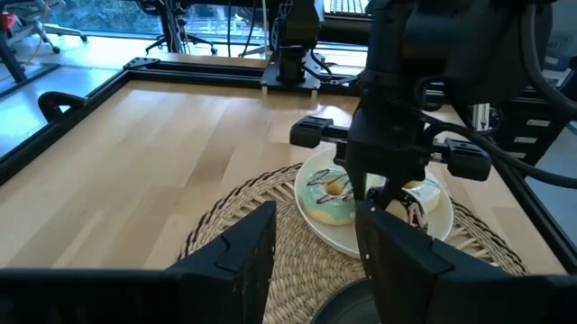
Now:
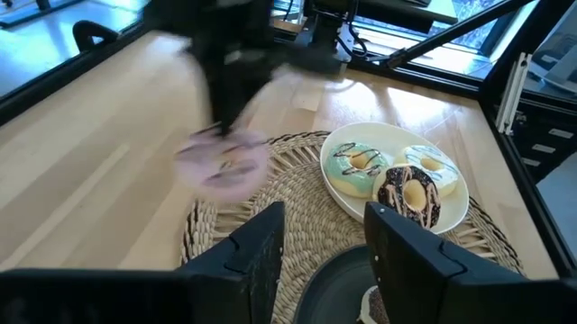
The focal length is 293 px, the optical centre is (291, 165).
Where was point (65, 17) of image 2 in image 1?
[42, 85]
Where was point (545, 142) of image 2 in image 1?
[525, 134]
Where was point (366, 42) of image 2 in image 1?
[332, 66]
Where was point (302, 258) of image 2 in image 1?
[296, 306]
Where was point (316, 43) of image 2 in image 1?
[284, 76]
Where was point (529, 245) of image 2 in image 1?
[531, 246]
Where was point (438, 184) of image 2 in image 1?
[422, 202]
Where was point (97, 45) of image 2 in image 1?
[65, 113]
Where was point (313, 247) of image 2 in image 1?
[306, 290]
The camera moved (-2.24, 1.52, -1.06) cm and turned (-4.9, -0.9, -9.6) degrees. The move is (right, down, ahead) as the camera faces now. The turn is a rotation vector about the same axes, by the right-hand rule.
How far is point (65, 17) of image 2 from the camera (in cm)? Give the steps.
In image 1: (42, 85)
Lens distortion: small
Without the rotation = (42, 85) rotated by (4.9, 0.9, 9.6) degrees = (61, 17)
Shift in x = 61 − 65 = -4 px, too small to triangulate
Depth ≈ 230.2 cm
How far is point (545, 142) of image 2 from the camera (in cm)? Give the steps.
In image 1: (525, 134)
Lens distortion: small
Without the rotation = (525, 134) rotated by (4.9, 0.9, 9.6) degrees = (538, 149)
Shift in x = 538 − 545 = -7 px, too small to triangulate
Depth ≈ 63.6 cm
